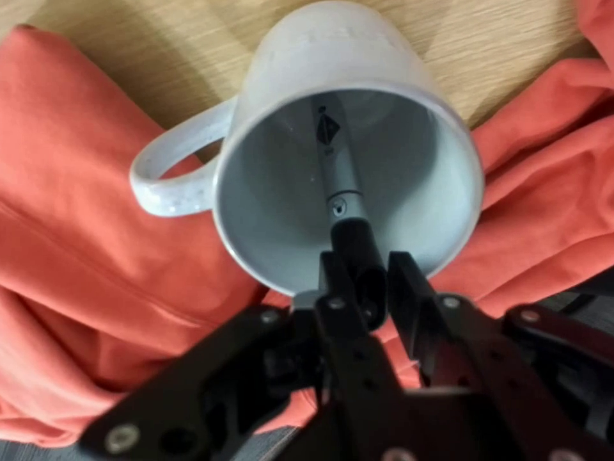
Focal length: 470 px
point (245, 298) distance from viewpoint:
27.8 centimetres
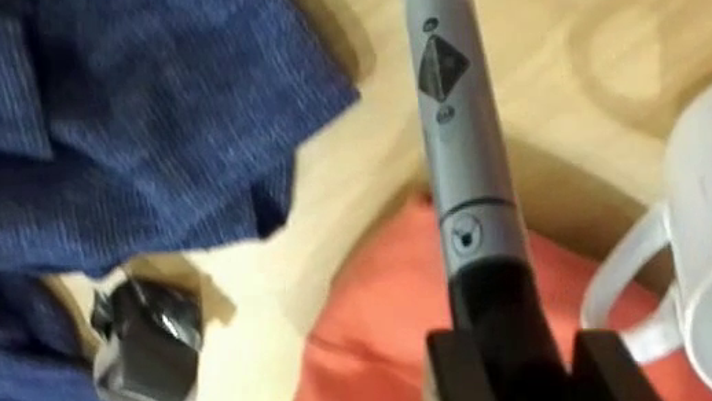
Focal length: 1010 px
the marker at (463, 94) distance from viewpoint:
21.8 centimetres
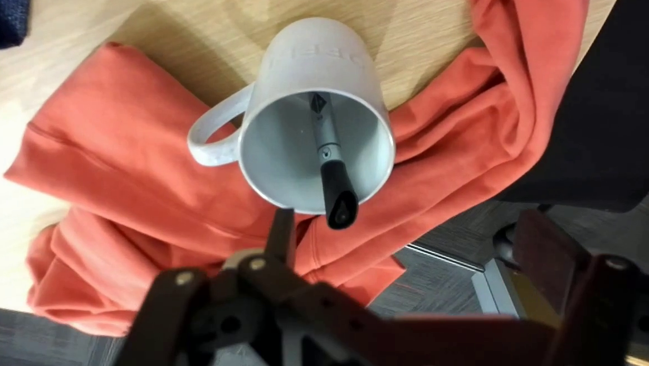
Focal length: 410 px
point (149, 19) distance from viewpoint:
29.8 centimetres
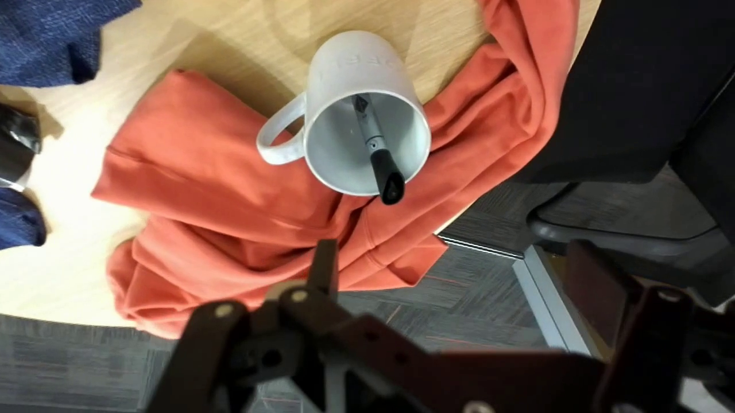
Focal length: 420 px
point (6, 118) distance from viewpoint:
36.9 centimetres
